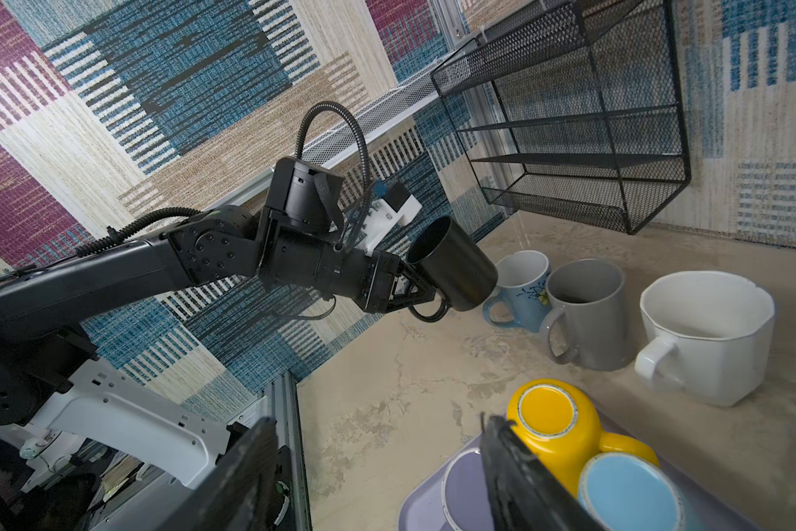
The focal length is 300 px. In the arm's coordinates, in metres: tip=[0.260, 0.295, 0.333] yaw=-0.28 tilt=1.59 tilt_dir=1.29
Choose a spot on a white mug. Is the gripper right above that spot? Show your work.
White mug: pixel (707, 313)
Going straight down, the gripper lands: below the picture
Gap right in the picture ≈ 0.254 m
Gap up in the picture ≈ 0.188 m
Picture right, in the arm's axes = (cos(yaw), sin(yaw)) = (cos(-0.28), sin(-0.28)) = (0.961, -0.276)
Picture up, in the arm's axes = (-sin(yaw), cos(yaw)) = (0.276, 0.961)
Move = gap right * picture right + gap up * picture up = 0.254 * (0.961, -0.276) + 0.188 * (0.276, 0.961) = (0.296, 0.111) m
Target = tip + move = (0.260, 0.295) + (0.296, 0.111) = (0.556, 0.406) m
Distance to move = sqrt(0.296^2 + 0.111^2) = 0.316 m
Lined up (within 0.02 m)? 0.316 >= 0.02, so no
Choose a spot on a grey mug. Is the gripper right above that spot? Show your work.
Grey mug: pixel (585, 285)
Going straight down, the gripper lands: below the picture
Gap right in the picture ≈ 0.191 m
Gap up in the picture ≈ 0.280 m
Picture right, in the arm's axes = (cos(yaw), sin(yaw)) = (cos(-0.28), sin(-0.28)) = (0.961, -0.276)
Picture up, in the arm's axes = (-sin(yaw), cos(yaw)) = (0.276, 0.961)
Move = gap right * picture right + gap up * picture up = 0.191 * (0.961, -0.276) + 0.280 * (0.276, 0.961) = (0.261, 0.216) m
Target = tip + move = (0.260, 0.295) + (0.261, 0.216) = (0.521, 0.511) m
Distance to move = sqrt(0.261^2 + 0.216^2) = 0.339 m
Lined up (within 0.02 m)? 0.339 >= 0.02, so no
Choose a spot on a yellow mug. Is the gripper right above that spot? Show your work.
Yellow mug: pixel (552, 414)
Going straight down, the gripper lands: below the picture
Gap right in the picture ≈ 0.072 m
Gap up in the picture ≈ 0.132 m
Picture right, in the arm's axes = (cos(yaw), sin(yaw)) = (cos(-0.28), sin(-0.28)) = (0.961, -0.276)
Picture up, in the arm's axes = (-sin(yaw), cos(yaw)) = (0.276, 0.961)
Move = gap right * picture right + gap up * picture up = 0.072 * (0.961, -0.276) + 0.132 * (0.276, 0.961) = (0.106, 0.107) m
Target = tip + move = (0.260, 0.295) + (0.106, 0.107) = (0.366, 0.402) m
Distance to move = sqrt(0.106^2 + 0.107^2) = 0.151 m
Lined up (within 0.02 m)? 0.151 >= 0.02, so no
